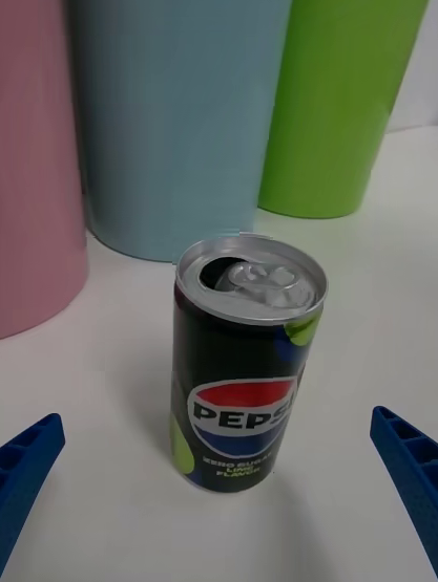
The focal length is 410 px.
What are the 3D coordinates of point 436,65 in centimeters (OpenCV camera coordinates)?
(36.1, -37.4, 69.1)

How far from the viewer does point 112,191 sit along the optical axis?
0.305 metres

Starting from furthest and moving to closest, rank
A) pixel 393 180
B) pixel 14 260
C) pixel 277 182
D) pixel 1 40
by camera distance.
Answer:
1. pixel 393 180
2. pixel 277 182
3. pixel 14 260
4. pixel 1 40

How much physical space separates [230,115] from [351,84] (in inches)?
5.31

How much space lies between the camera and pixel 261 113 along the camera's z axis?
11.59 inches

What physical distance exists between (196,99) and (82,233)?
11.6 cm

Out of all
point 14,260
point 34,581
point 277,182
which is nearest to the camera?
point 34,581

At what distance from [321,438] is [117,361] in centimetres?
12.3

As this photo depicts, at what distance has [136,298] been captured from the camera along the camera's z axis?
0.293 metres

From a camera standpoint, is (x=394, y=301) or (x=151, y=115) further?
(x=394, y=301)

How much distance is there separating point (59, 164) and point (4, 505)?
0.607 feet

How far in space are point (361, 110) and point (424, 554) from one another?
0.332 m

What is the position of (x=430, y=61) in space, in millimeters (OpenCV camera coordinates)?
(341, -371, 672)

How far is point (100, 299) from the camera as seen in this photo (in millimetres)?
289

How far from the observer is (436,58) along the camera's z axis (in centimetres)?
67.7

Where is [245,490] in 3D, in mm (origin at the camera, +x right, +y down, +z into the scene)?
(12, 90, 182)

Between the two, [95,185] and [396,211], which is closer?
[95,185]

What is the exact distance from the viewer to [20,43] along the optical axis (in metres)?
0.185

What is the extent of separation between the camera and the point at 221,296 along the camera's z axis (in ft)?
0.442

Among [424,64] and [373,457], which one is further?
[424,64]

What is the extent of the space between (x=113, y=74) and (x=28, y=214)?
103 mm

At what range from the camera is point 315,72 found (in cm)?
33.9

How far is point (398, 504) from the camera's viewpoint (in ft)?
0.591
